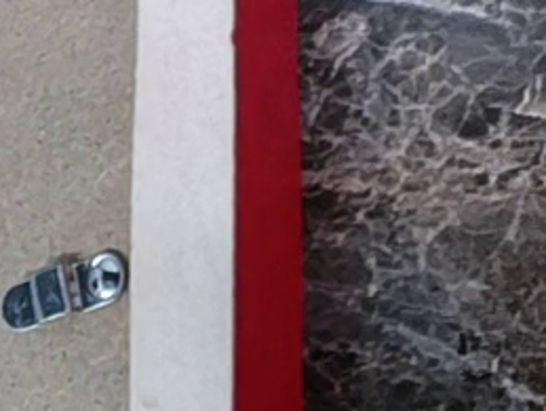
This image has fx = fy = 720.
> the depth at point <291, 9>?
0.107 meters
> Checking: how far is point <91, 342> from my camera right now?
0.108 meters
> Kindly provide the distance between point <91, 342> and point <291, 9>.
0.060 meters
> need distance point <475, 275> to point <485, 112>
0.022 meters
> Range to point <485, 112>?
0.095 meters
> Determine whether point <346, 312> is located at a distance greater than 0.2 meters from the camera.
No
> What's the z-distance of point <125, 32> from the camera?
0.115 meters
